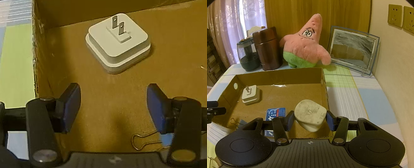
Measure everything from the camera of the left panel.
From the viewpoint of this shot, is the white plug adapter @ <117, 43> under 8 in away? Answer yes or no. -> no
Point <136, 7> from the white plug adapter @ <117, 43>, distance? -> About 9.1 cm, straight-line.
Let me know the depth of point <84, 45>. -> 29.4 cm or so.
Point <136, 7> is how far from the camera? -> 31.7 cm.
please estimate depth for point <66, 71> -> Approximately 27.5 cm.
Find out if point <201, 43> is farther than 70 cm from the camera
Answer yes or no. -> no
